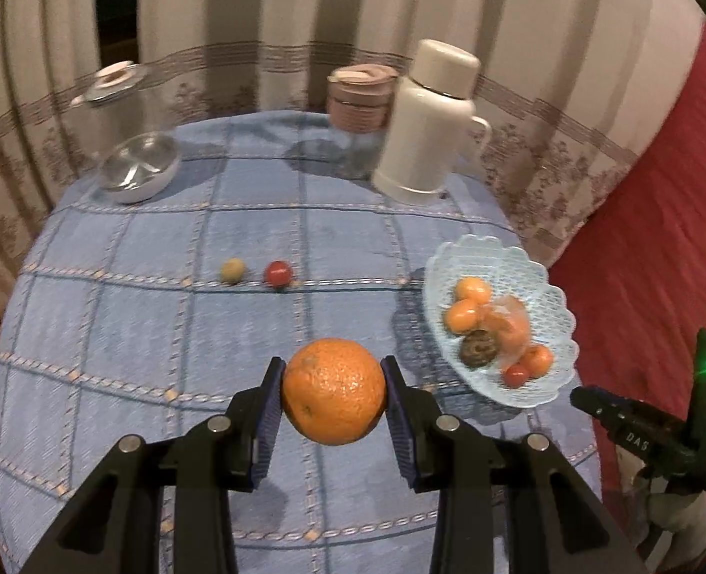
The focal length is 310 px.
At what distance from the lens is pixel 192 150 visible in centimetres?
44.7

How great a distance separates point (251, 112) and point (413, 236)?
425 mm

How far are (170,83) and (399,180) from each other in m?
0.450

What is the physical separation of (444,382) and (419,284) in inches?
4.89

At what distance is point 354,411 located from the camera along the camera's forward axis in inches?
3.77

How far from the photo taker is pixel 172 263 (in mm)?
322

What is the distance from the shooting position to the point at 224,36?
382 mm

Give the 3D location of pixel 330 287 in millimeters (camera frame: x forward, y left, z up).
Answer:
(348, 26, 0)

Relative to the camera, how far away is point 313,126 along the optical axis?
1.619ft

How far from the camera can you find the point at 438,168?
16.56 inches

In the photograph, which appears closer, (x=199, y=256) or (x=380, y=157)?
(x=199, y=256)

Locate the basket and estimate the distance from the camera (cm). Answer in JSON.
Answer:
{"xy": [559, 302], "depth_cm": 33.9}

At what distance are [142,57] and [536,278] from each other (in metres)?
0.708

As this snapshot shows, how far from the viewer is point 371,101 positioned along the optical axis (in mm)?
351

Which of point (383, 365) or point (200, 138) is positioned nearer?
point (383, 365)

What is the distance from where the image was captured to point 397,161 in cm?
42.2

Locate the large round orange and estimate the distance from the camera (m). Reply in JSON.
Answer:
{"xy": [335, 390], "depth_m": 0.096}

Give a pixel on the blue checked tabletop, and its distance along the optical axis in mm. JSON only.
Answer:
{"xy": [146, 337], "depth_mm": 268}

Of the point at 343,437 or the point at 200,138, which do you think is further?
the point at 200,138

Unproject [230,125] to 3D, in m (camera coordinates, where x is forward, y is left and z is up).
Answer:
(0.456, 0.211, 0.285)
